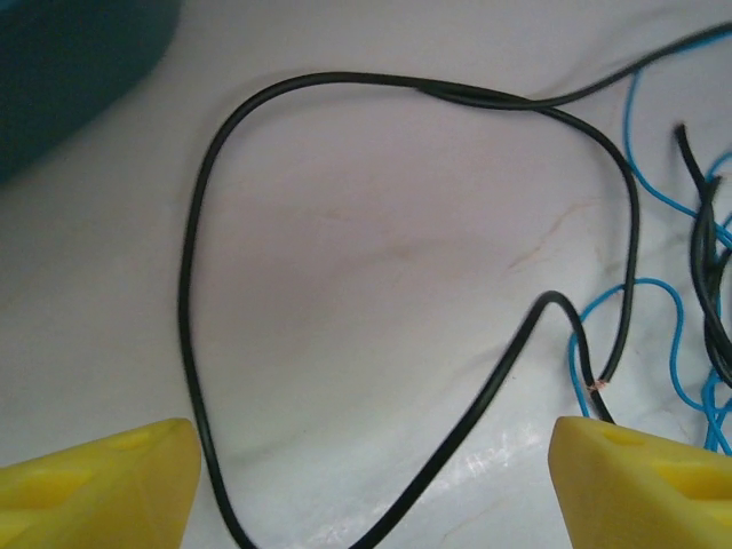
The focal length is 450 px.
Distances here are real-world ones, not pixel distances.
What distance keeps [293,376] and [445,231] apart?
0.219 feet

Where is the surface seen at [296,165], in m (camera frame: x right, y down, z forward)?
(-0.021, -0.033, 0.138)

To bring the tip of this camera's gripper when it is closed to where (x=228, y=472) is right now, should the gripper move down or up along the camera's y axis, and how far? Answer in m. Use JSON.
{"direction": "down", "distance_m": 0.022}

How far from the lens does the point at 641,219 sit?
166 millimetres

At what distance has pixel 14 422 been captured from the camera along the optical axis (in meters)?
0.117

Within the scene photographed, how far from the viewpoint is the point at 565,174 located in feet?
0.525

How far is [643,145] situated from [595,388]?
0.093m

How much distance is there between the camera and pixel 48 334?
120 mm

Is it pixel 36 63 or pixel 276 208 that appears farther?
pixel 276 208

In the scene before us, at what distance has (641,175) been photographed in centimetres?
16.7

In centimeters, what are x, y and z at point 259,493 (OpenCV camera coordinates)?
(-3.1, 6.4, 13.0)

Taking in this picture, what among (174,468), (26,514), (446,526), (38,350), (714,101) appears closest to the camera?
(26,514)

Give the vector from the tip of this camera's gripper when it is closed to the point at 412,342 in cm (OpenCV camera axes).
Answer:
(1.3, -1.3, 5.0)

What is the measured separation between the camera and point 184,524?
87 mm

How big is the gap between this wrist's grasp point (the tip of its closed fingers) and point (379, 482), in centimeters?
5.4

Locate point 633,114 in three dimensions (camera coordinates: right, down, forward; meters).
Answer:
(0.101, -0.060, 0.168)

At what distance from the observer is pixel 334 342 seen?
5.41 inches

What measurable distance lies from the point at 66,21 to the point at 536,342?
0.490ft

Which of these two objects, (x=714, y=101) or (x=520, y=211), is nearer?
(x=520, y=211)

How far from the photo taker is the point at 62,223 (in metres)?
0.122

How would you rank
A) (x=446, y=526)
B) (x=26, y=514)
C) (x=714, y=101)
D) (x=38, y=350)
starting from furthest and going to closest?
(x=714, y=101)
(x=446, y=526)
(x=38, y=350)
(x=26, y=514)

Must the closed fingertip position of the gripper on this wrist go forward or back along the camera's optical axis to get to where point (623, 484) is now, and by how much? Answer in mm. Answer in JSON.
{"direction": "back", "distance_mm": 26}

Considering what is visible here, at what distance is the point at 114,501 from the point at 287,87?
0.383 feet

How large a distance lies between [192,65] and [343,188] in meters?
0.057

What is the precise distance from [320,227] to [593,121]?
0.109 m

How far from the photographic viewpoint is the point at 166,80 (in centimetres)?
13.0

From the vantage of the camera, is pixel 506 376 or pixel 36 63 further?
pixel 506 376
